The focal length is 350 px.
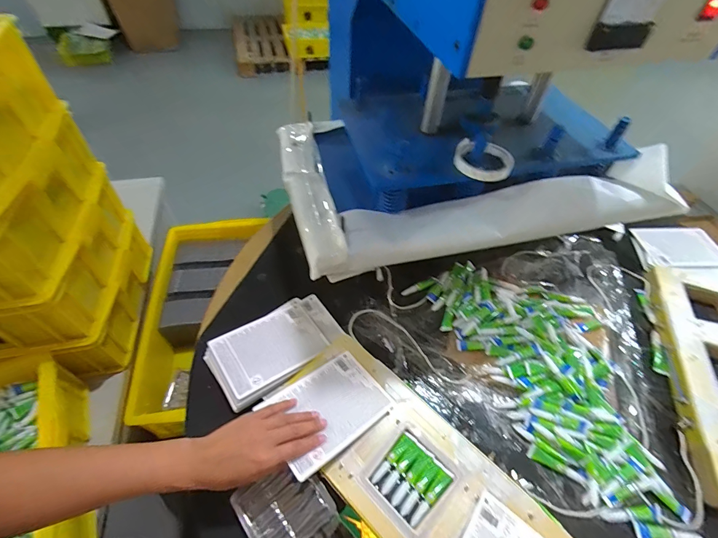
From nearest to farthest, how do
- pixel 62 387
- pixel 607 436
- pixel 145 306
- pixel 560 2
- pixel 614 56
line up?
1. pixel 560 2
2. pixel 614 56
3. pixel 607 436
4. pixel 62 387
5. pixel 145 306

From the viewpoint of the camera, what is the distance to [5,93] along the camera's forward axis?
20.50 inches

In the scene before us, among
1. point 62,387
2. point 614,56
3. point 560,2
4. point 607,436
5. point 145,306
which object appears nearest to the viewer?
point 560,2

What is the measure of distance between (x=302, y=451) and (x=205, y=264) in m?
0.715

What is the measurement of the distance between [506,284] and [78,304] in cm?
79.4

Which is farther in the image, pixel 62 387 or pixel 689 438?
pixel 62 387

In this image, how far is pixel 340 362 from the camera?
0.555 metres

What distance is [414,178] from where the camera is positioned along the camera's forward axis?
0.561 m

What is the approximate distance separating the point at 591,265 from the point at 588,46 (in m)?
0.501

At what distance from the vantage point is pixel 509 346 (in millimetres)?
598

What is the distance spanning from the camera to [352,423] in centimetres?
48.5

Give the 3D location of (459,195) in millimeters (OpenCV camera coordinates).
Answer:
(173, -126, 602)

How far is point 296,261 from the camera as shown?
72.4cm

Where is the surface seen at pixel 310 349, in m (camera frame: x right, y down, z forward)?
(-0.082, 0.135, 0.586)

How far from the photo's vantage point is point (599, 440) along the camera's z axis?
519 mm

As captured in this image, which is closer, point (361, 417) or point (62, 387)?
point (361, 417)

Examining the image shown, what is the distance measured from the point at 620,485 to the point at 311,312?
0.527 meters

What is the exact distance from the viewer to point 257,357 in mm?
564

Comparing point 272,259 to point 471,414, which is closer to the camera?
point 471,414

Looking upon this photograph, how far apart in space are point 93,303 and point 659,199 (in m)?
1.059

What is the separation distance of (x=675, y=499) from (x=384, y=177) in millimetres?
619

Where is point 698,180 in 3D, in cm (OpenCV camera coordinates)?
(195.5, -50.9, 202.1)

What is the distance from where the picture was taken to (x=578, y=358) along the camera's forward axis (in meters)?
0.584
